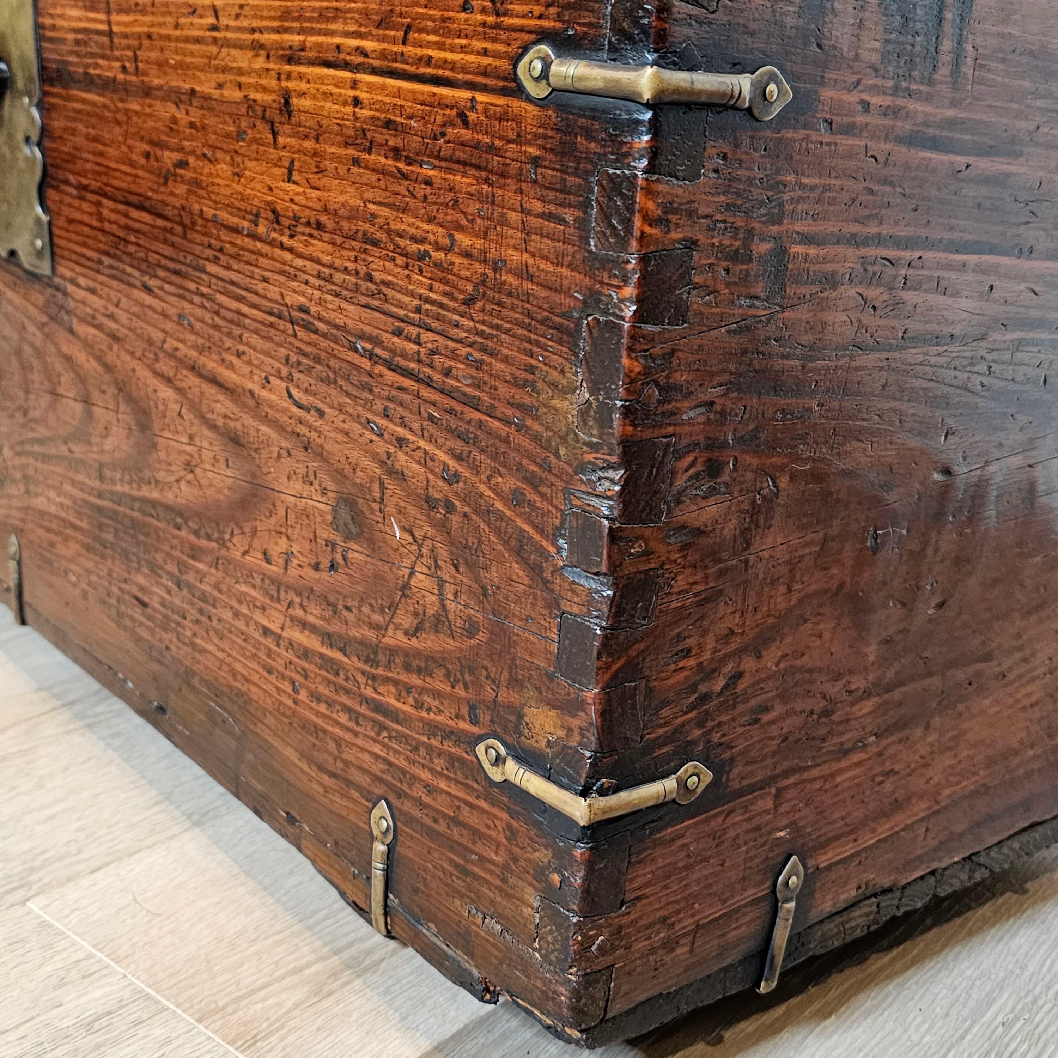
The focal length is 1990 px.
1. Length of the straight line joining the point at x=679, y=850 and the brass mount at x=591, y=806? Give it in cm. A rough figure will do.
5
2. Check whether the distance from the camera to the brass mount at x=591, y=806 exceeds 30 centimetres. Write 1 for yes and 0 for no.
1
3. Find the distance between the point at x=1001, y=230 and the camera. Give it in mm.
630
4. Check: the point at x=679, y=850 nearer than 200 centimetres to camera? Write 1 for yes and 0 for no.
1
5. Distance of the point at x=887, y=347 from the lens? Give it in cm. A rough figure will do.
61
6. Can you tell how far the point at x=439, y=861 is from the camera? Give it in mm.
667
